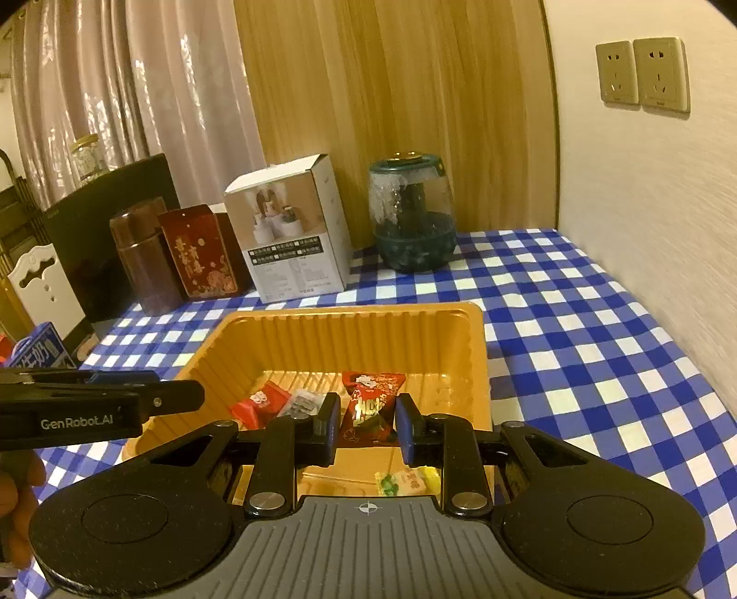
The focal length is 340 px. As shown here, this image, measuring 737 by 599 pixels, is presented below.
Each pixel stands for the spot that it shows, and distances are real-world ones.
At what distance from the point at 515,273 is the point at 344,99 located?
1.207 ft

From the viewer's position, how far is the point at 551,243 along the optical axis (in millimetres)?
508

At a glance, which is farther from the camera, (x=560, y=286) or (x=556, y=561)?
(x=560, y=286)

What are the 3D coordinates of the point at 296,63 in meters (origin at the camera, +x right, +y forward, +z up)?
(-0.109, 0.422, 0.396)

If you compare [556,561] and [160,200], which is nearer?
[556,561]

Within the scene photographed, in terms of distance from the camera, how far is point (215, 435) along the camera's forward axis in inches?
3.12

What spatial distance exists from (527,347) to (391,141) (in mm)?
376

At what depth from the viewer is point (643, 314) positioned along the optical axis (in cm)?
32.0

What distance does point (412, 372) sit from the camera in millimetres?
329

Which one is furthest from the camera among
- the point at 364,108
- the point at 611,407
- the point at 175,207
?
the point at 175,207

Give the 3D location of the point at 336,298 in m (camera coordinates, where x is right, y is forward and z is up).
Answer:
(-0.042, 0.476, 0.026)

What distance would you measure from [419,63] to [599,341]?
0.47 metres

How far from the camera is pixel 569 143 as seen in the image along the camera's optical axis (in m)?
0.44

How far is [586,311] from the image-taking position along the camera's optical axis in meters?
0.35

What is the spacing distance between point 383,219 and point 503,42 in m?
0.38

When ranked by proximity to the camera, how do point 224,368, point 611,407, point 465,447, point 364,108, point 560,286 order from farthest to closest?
point 364,108 → point 560,286 → point 224,368 → point 611,407 → point 465,447

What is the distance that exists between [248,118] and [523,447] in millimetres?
1483

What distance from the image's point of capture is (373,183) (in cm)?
44.3

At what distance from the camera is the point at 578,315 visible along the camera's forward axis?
35.3 cm

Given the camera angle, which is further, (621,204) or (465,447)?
(621,204)

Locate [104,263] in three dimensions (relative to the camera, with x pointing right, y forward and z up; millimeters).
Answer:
(-695, 712, 144)

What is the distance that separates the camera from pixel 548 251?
0.49 m
